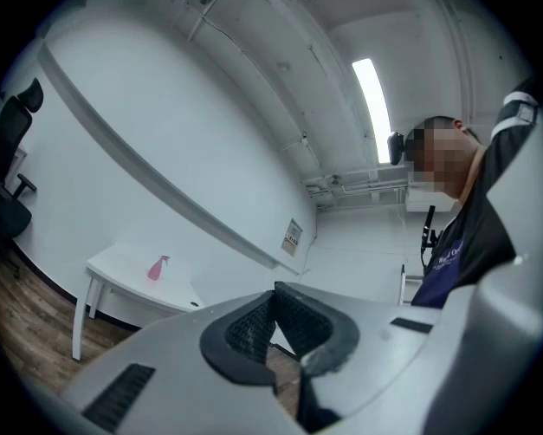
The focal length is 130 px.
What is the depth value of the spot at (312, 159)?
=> about 216.5 centimeters
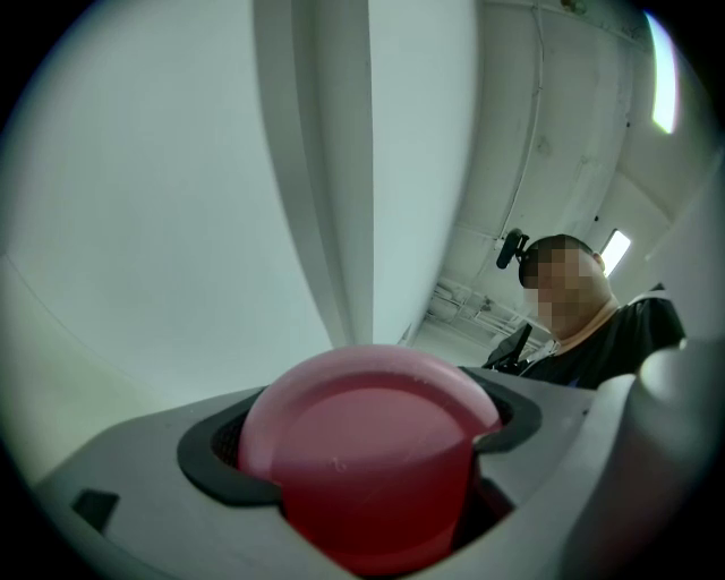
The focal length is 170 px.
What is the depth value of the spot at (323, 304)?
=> about 72.3 centimeters
